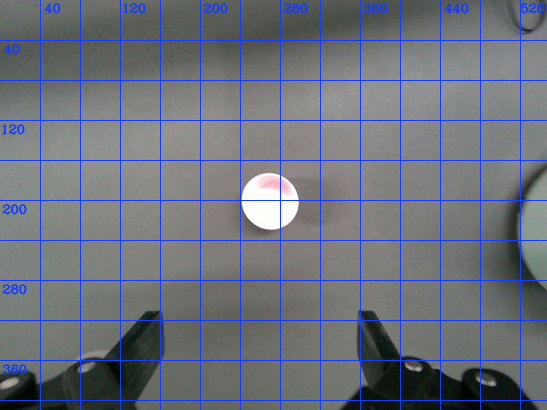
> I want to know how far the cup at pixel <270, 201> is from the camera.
50.0cm
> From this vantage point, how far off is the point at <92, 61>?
53.6cm
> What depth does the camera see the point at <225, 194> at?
54.6cm
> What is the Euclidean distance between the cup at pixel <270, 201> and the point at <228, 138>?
12.7cm
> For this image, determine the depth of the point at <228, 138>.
53.4cm
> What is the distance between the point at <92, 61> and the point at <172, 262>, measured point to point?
35.6cm
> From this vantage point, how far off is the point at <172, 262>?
56.7cm
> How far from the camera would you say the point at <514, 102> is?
49.4cm
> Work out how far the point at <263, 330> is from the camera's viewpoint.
56.9cm
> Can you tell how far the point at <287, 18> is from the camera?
50.5cm
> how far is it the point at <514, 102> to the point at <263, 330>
53.7cm
